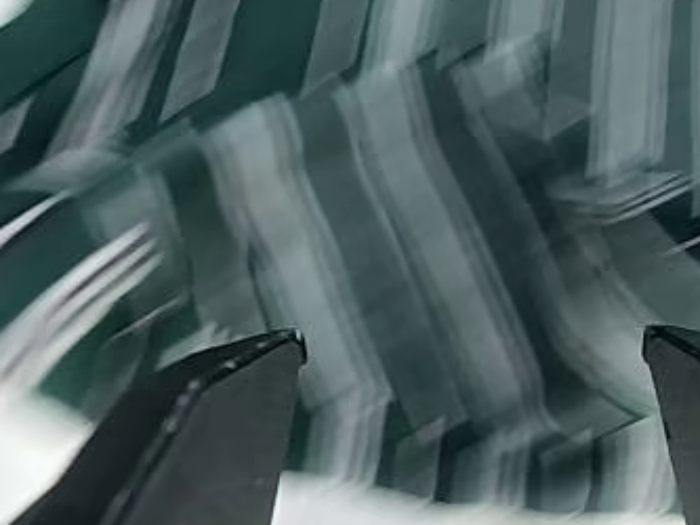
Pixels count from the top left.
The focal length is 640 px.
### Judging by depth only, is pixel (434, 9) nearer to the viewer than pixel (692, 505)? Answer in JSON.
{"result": false}

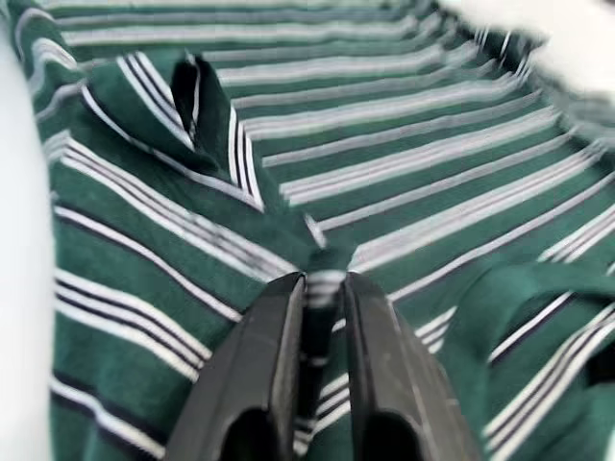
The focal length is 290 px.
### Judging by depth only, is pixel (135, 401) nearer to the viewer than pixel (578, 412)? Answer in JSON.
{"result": true}

